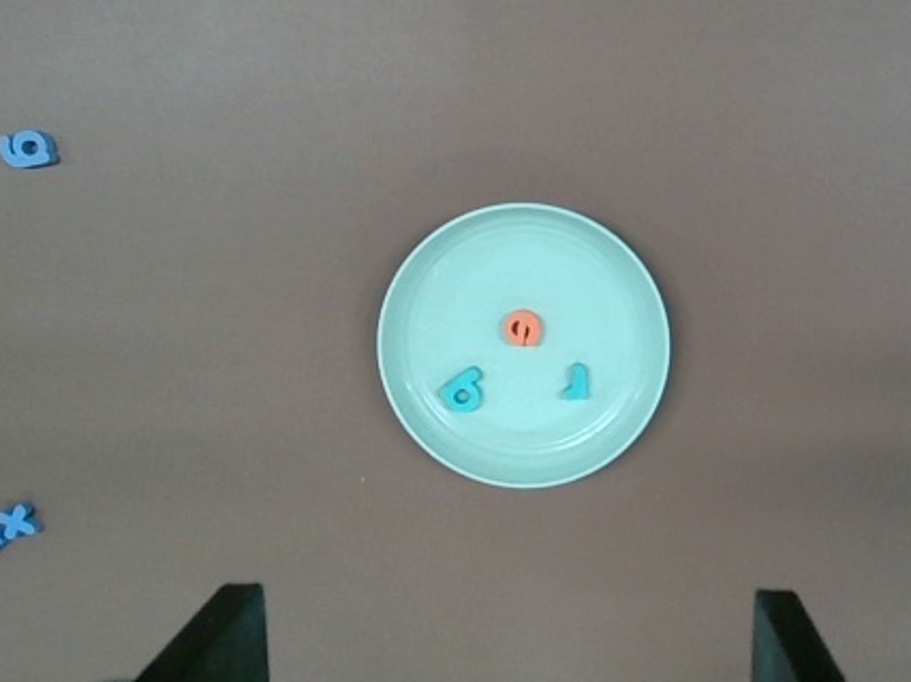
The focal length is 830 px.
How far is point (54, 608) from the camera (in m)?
0.637
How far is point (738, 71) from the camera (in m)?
0.551
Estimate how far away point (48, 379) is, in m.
0.603
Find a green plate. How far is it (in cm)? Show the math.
Pixel: (623, 293)
Endpoints: (377, 346), (670, 346)
Size in pixels = 670 − 377 = 293 px
Real size ≈ 20.0 cm
Depth = focal length × real size ÷ size in pixels = 830 × 20.0 ÷ 293 = 56.7 cm
